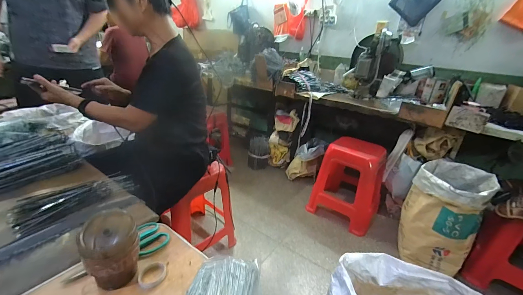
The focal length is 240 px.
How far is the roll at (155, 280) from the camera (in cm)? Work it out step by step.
Endpoints: (137, 274), (166, 274)
Actual span ≈ 5.4 cm
Apparent span = 166 − 137 = 29 px
Depth = focal length × actual span ÷ apparent span = 240 × 5.4 ÷ 29 = 44.7 cm
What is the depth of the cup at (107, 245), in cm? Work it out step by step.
Endpoints: (108, 209), (108, 290)
Actual span ≈ 14.2 cm
Apparent span = 290 − 209 = 81 px
Depth = focal length × actual span ÷ apparent span = 240 × 14.2 ÷ 81 = 42.1 cm
